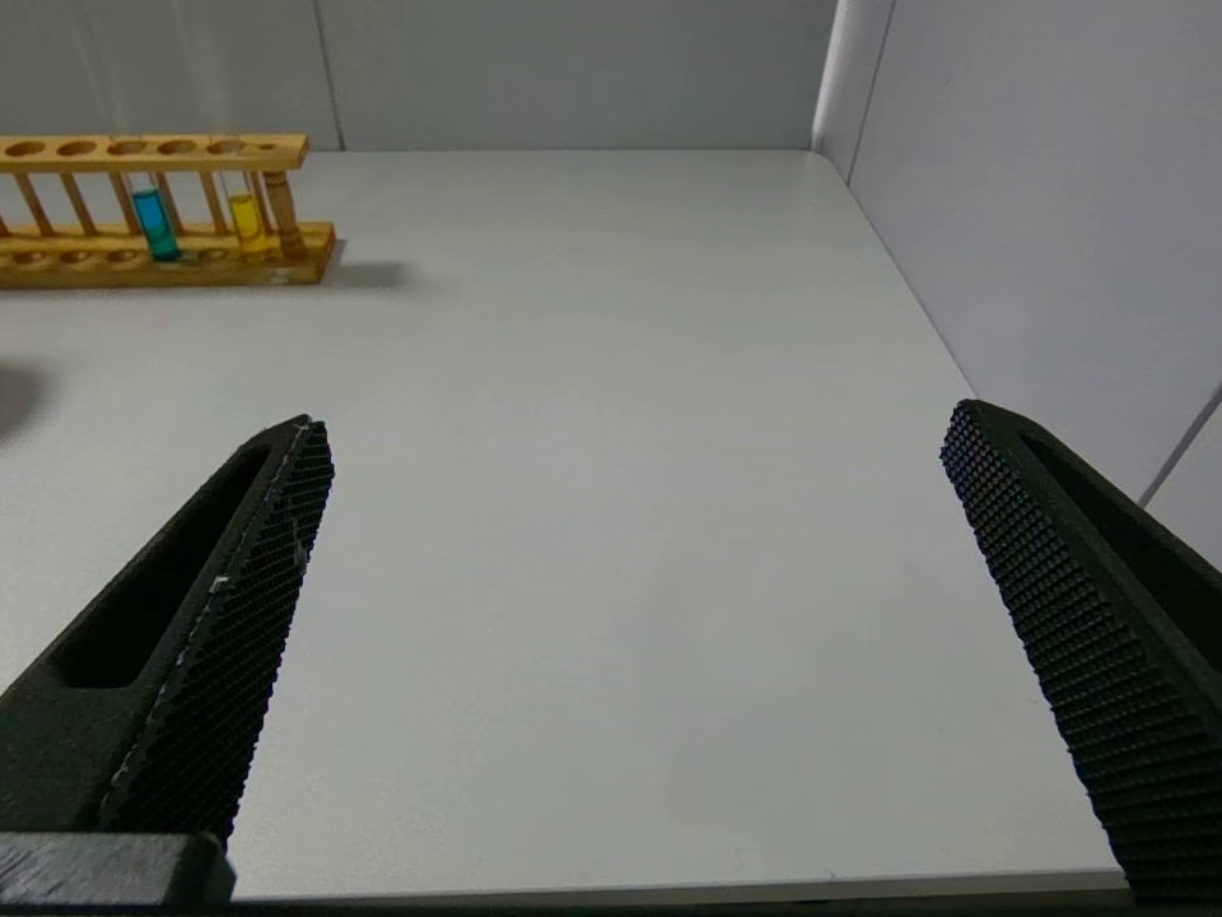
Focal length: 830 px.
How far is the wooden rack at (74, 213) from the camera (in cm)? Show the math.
Physical size ≈ 9.3 cm
Edge pixels: (74, 135), (74, 287)
Size in pixels = 287 - 135 = 152 px
Depth = focal length * physical size / size in pixels = 830 * 9.3 / 152 = 50.8 cm
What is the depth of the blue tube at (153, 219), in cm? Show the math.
Physical size ≈ 4.5 cm
Edge pixels: (142, 190), (169, 260)
Size in pixels = sqrt((169 - 142)^2 + (260 - 190)^2) = 75 px
Depth = focal length * physical size / size in pixels = 830 * 4.5 / 75 = 49.8 cm
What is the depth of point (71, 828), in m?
0.065
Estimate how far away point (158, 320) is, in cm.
51.2
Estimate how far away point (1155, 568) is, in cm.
9.3
